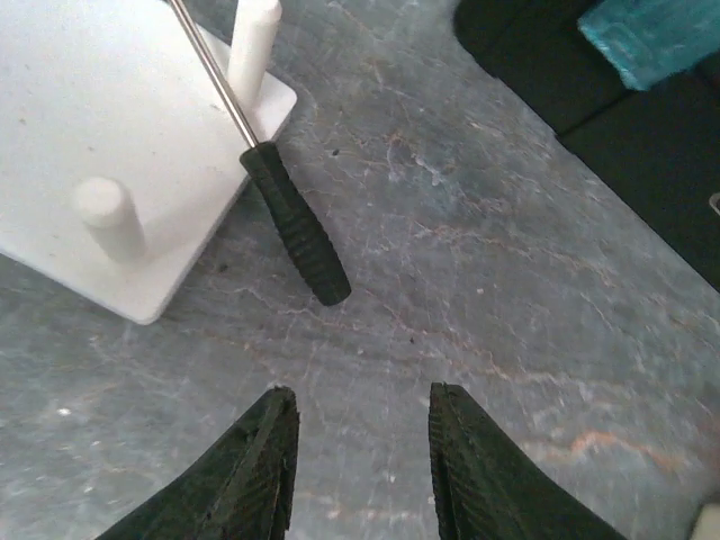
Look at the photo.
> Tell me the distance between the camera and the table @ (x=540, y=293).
24.8 centimetres
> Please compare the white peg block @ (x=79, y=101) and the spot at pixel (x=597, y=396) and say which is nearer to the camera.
The white peg block @ (x=79, y=101)
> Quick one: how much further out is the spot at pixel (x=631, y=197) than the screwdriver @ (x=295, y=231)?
9.3 centimetres
